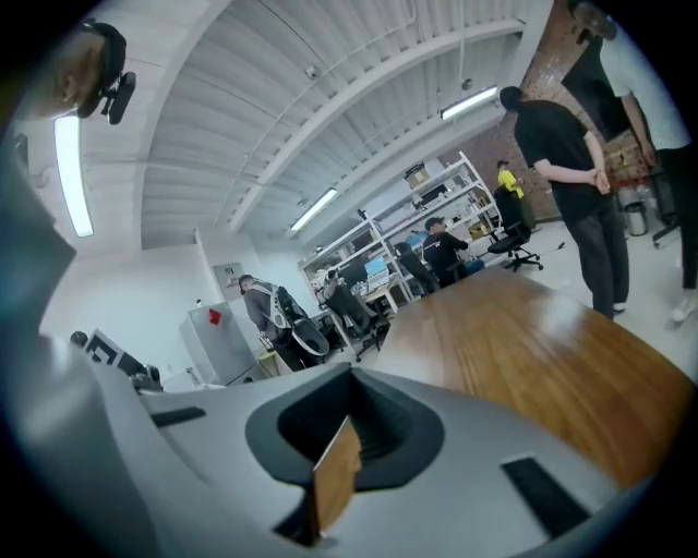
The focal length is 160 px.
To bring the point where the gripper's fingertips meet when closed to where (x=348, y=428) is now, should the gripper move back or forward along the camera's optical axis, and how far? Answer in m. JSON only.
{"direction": "forward", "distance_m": 0.179}

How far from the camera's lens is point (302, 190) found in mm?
2713

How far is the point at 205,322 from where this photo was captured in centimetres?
134.1

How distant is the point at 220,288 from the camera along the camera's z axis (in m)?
1.945

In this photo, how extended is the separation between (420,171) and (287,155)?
2057 millimetres

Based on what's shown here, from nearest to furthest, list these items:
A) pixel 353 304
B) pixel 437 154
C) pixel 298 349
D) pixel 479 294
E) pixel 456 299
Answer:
pixel 479 294 < pixel 456 299 < pixel 298 349 < pixel 353 304 < pixel 437 154

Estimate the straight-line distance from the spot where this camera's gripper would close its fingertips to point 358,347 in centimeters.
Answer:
251.4

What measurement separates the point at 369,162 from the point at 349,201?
92.6 centimetres

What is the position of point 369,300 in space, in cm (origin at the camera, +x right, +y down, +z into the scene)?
(25.3, 29.2, 199.3)

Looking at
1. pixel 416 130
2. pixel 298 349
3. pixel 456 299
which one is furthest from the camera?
pixel 416 130

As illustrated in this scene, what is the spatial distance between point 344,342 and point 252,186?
2.906 m

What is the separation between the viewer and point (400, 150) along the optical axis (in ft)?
8.299

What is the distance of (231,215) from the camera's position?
2294 millimetres

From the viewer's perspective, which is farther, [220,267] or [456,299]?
[220,267]

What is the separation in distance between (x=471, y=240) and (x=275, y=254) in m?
3.685

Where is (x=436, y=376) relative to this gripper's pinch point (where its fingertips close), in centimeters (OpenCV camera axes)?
(20.8, 17.6, 20.9)

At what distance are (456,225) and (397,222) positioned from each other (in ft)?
6.511

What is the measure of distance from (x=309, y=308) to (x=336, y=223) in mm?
2122

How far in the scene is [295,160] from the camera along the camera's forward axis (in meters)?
2.004

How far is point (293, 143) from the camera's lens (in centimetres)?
157.7

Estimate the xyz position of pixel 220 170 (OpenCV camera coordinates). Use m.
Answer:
(-1.428, -1.188, 1.375)

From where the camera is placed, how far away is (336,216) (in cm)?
361.3

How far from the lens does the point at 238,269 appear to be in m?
2.286

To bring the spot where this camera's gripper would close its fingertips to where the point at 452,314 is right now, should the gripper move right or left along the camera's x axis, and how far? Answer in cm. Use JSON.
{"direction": "right", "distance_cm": 38.5}

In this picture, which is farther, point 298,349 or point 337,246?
point 337,246

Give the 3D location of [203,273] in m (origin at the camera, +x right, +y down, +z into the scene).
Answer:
(-2.125, -0.052, 1.952)
